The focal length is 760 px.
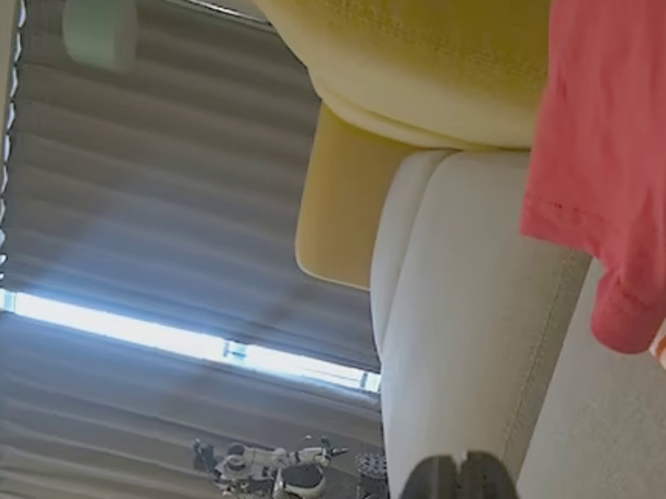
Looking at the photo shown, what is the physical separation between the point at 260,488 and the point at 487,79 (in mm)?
3397

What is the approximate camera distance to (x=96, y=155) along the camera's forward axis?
394.7cm

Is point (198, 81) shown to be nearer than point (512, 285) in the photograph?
No

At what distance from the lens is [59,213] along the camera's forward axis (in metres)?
3.988

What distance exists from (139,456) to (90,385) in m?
0.444

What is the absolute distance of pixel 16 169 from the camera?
3.981 meters

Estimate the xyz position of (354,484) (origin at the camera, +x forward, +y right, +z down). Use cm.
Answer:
(355.8, 8.9, 111.6)

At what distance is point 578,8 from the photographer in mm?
262

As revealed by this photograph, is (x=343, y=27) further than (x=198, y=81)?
No

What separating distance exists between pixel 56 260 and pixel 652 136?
4062mm

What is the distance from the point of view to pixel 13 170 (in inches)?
156.69

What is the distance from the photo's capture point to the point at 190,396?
4.056 meters

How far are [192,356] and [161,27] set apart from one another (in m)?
1.529

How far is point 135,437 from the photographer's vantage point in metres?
4.093

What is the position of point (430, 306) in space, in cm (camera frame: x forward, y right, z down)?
(114.0, 14.4, 8.3)

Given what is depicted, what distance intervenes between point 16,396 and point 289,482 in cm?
151.8

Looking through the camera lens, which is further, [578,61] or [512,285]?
[512,285]

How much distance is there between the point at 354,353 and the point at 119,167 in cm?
141.2

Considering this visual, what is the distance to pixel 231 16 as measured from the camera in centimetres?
382.7

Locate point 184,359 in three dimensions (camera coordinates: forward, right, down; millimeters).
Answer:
(4035, -756, 569)

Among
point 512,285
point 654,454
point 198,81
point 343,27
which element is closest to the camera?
point 654,454

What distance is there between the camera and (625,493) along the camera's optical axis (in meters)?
0.274

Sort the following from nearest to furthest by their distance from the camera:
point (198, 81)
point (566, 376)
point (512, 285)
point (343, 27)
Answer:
point (566, 376), point (343, 27), point (512, 285), point (198, 81)
